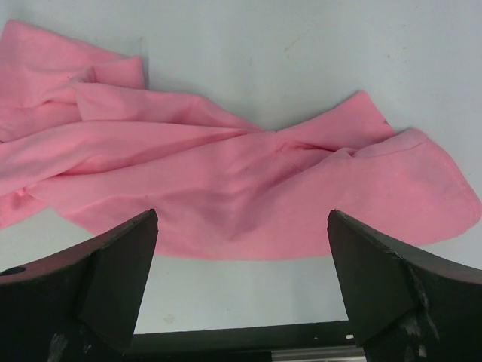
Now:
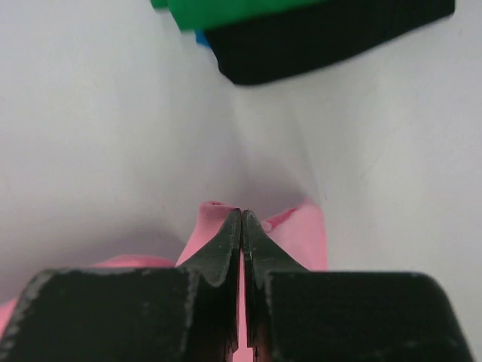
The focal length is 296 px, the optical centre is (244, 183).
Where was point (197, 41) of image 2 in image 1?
out of view
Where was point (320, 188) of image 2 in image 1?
[249, 54]
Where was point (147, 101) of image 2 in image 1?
out of view
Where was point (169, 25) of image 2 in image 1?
out of view
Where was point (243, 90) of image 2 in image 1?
out of view
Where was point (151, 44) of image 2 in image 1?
out of view
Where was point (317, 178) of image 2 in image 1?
[247, 44]
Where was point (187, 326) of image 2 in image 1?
on the gripper
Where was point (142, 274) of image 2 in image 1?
on the gripper
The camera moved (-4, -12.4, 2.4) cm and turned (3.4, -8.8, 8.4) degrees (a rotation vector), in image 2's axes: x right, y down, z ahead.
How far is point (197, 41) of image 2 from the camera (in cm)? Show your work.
Match in image 1: out of view, so can't triangulate
Estimated depth: about 30.3 cm
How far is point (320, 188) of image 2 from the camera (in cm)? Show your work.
Match in image 1: (249, 54)
Lens distortion: small
Corrected for the turn = (249, 54) rotated by (-3.4, 8.8, -8.4) degrees = (277, 71)
Shift in y = 71 - 188 = -117 px
Pixels from centre = 71 - 183 = -112 px
Depth = (focal length * move down - pixels from centre * move ahead) / shift = (296 * (-12.4) - (-112) * 2.4) / (-117) = (-3670.4 - (-268.8)) / (-117) = -3401.6 / (-117) = 29.1 cm
